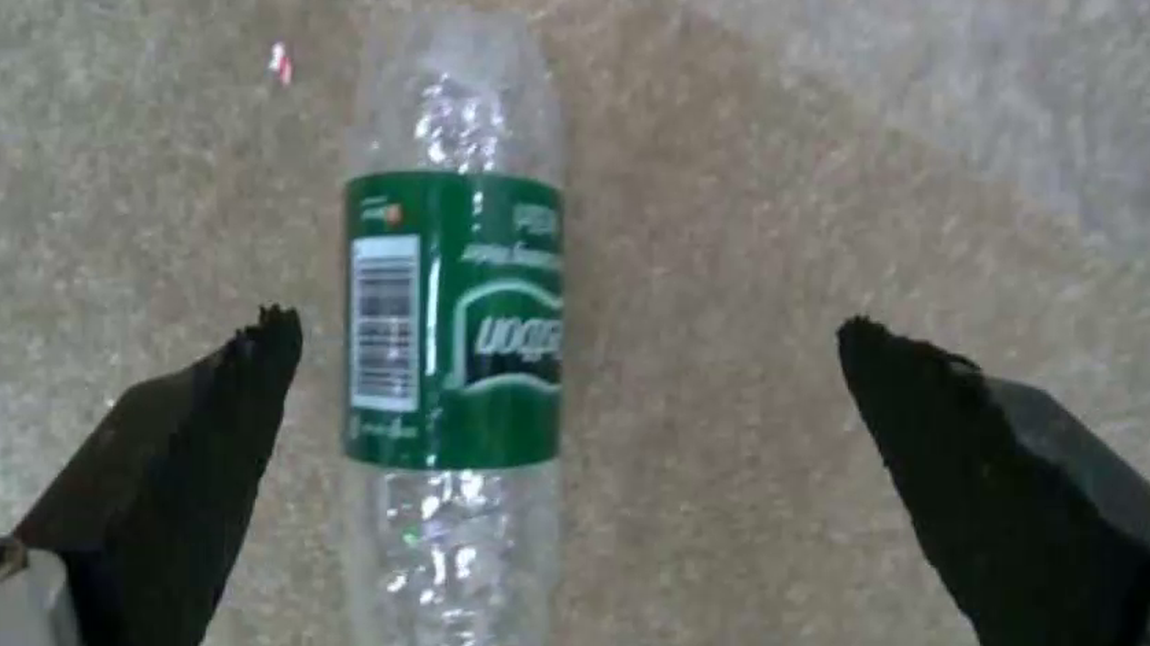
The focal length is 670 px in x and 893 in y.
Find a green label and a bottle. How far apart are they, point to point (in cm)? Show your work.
Green label: pixel (457, 270), depth ≈ 16.3 cm
Bottle: pixel (452, 192), depth ≈ 16.4 cm
Offset in the image plane ≈ 1.5 cm
Depth offset = 16.4 - 16.3 = 0.1 cm
Distance = sqrt(offset in the image plane^2 + depth offset^2) = sqrt(1.5^2 + 0.1^2) = 1.5 cm
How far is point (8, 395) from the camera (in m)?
0.21
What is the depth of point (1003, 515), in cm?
8.8
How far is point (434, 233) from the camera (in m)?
0.16
